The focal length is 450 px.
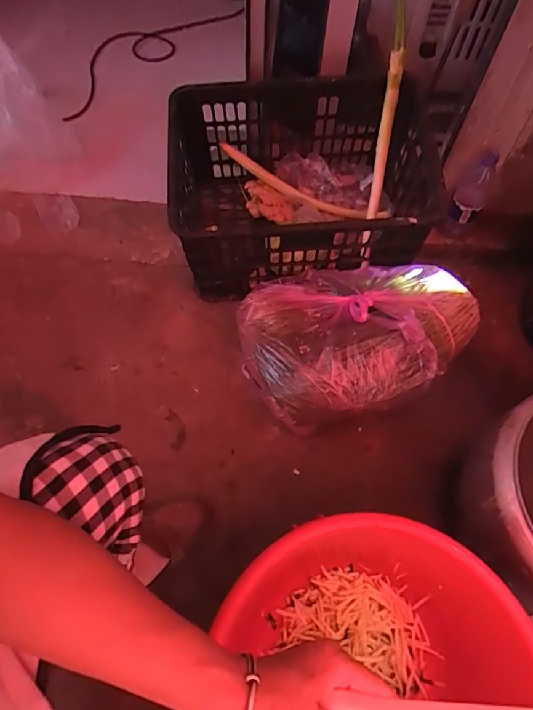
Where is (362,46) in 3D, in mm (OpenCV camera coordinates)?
(203, -656, 967)

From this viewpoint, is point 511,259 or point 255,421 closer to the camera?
point 255,421

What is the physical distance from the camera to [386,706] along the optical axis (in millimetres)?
339

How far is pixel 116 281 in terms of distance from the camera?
1029 millimetres

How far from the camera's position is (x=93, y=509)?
1.156ft

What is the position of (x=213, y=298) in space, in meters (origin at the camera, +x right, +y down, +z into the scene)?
(-0.117, -0.125, 1.001)

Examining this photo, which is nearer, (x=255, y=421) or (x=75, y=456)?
(x=75, y=456)

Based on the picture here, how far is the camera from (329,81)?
32.82 inches

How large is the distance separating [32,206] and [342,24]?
76.9 centimetres

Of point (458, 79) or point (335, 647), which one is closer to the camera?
point (335, 647)

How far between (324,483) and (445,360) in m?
0.316

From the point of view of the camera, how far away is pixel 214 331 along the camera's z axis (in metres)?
0.978

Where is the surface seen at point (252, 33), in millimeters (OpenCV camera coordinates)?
(-22, -516, 729)

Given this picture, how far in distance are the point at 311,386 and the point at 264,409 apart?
16.7 centimetres

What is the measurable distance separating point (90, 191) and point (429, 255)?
0.902 meters

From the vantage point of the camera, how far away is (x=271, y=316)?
790 mm

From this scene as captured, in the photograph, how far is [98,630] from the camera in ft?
0.965

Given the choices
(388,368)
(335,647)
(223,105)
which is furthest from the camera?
(223,105)

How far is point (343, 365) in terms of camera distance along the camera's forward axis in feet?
2.357

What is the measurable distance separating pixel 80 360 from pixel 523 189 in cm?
98.9

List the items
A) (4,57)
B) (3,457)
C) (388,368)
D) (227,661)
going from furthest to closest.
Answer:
1. (4,57)
2. (388,368)
3. (3,457)
4. (227,661)

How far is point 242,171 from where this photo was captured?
1.061 metres

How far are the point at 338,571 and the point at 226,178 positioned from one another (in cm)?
86.6
